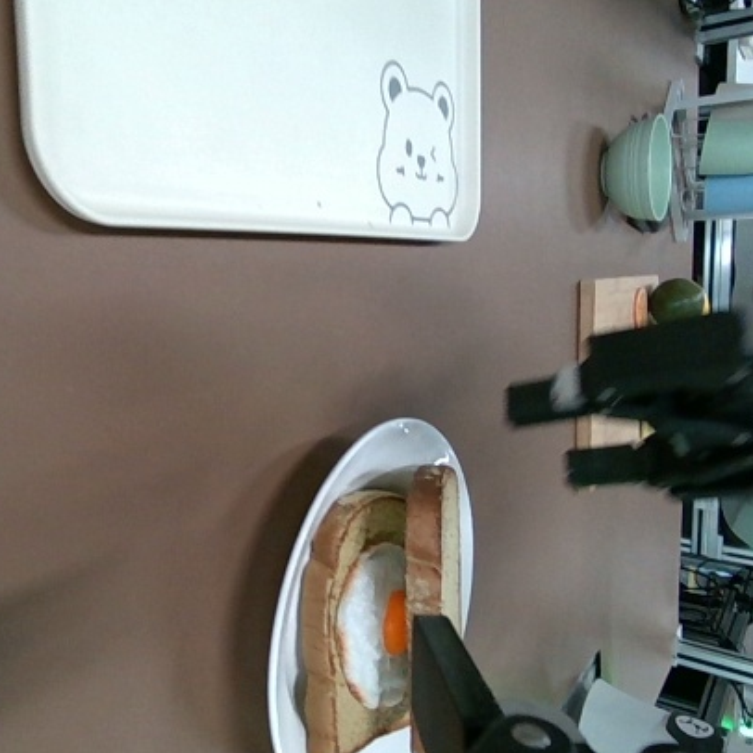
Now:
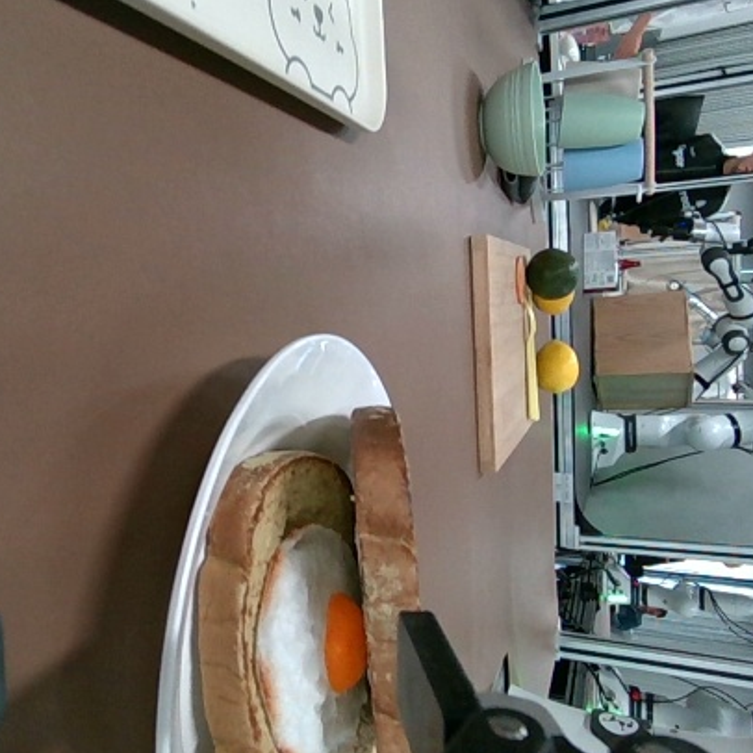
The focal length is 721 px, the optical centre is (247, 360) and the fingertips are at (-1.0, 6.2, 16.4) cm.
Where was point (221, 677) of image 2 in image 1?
[314, 634]
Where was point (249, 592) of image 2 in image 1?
[334, 584]
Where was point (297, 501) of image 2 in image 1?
[375, 527]
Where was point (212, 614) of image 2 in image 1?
[311, 596]
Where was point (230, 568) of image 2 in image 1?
[324, 568]
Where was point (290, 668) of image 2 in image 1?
[357, 635]
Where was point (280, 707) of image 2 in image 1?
[349, 657]
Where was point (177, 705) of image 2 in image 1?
[285, 649]
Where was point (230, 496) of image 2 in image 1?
[327, 522]
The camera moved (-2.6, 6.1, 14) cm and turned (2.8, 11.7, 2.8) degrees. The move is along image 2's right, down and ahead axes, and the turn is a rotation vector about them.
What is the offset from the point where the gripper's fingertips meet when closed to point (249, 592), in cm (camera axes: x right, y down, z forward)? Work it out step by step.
In image 1: (334, 584)
Lens distortion: small
Without the rotation = (334, 584) rotated by (-2.8, -11.7, -2.8) degrees = (198, 621)
Disparity in x = 198 - 249 = -51 px
Pixels from centre = 198 - 247 = -49 px
Depth = (focal length × move right - pixels from centre × move ahead) / disparity = (721 × (-2.6) - (-49) × 14) / (-51) = (-1874.6 - (-686)) / (-51) = -1188.6 / (-51) = 23.3 cm
Right of the camera = (x - centre x) × depth / focal length = (249 - 247) × 23.3 / 721 = 0.1 cm
Down from the camera = (y - centre y) × depth / focal length = (592 - 360) × 23.3 / 721 = 7.5 cm
Offset = (right, down, depth) - fingertips = (0.1, 7.5, 23.3) - (-1.0, 6.2, 16.4) = (1.1, 1.3, 6.9) cm
Between the fingers? no
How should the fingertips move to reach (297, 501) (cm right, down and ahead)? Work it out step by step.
In image 1: (375, 527)
Lens distortion: small
Without the rotation = (375, 527) rotated by (-2.8, -11.7, -2.8) degrees = (236, 559)
Disparity in x = 236 - 297 = -61 px
Pixels from centre = 236 - 247 = -11 px
Depth = (focal length × move right - pixels from centre × move ahead) / disparity = (721 × (-2.6) - (-11) × 14) / (-61) = (-1874.6 - (-154)) / (-61) = -1720.6 / (-61) = 28.2 cm
Right of the camera = (x - centre x) × depth / focal length = (297 - 247) × 28.2 / 721 = 2.0 cm
Down from the camera = (y - centre y) × depth / focal length = (501 - 360) × 28.2 / 721 = 5.5 cm
Offset = (right, down, depth) - fingertips = (2.0, 5.5, 28.2) - (-1.0, 6.2, 16.4) = (3.0, -0.7, 11.8) cm
Between the fingers? no
